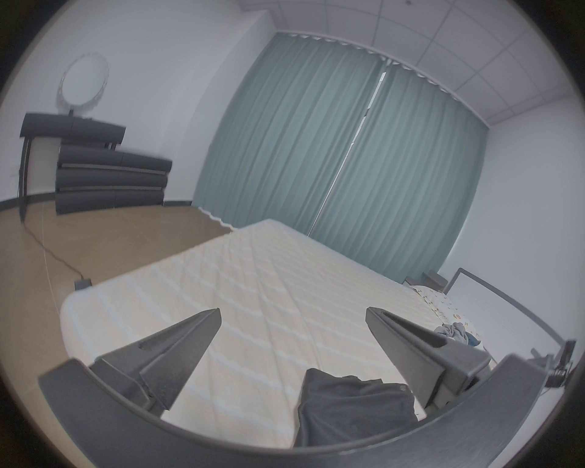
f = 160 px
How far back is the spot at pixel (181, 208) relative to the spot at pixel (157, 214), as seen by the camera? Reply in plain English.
0.42m, approximately.
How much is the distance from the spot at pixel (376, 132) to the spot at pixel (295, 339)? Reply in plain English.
Approximately 1.93m.
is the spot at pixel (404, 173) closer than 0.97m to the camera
No
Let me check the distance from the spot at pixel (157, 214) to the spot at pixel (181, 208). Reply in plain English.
Looks like 0.44m.
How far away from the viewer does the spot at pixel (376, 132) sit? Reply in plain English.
1.40m.
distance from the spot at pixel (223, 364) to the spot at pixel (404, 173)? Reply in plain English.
Straight line: 2.00m.
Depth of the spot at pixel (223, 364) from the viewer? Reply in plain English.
Close to 0.22m.
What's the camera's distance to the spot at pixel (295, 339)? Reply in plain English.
Estimated at 0.35m.
